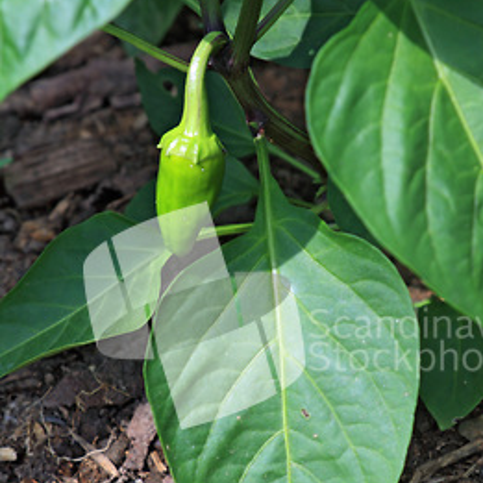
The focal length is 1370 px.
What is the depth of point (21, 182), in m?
0.46
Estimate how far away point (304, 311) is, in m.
0.33
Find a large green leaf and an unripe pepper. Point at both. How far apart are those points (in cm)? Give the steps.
Large green leaf: at (287, 415), depth: about 33.0 cm
Unripe pepper: at (189, 163), depth: about 31.4 cm
Gap in the image plane: about 6.3 cm
Depth gap = 33.0 - 31.4 = 1.6 cm
Distance = sqrt(gap in the image plane^2 + depth gap^2) = sqrt(6.3^2 + 1.6^2) = 6.5 cm
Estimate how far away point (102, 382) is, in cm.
40.6
